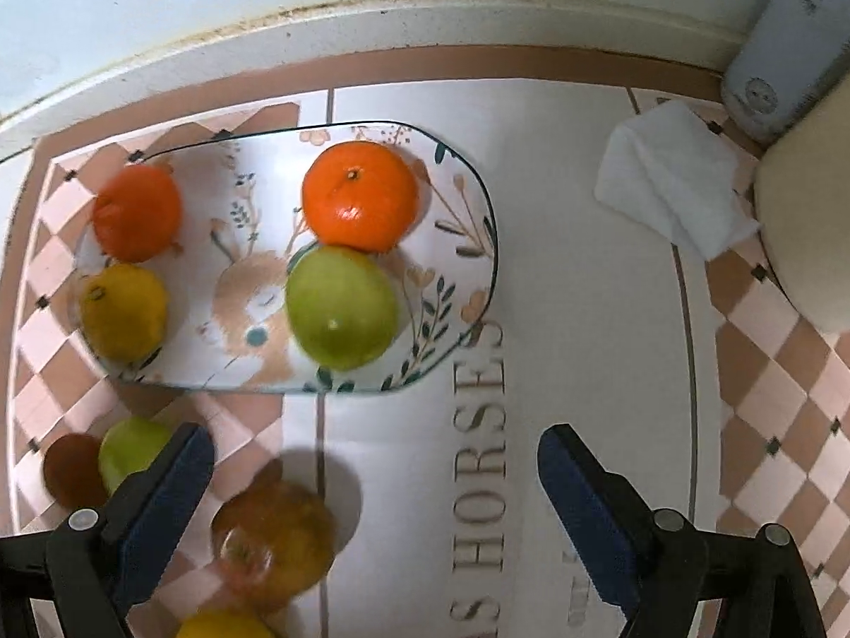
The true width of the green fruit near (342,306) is 5 cm.
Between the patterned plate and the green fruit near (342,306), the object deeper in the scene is the patterned plate.
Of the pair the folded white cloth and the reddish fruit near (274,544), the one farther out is the folded white cloth.
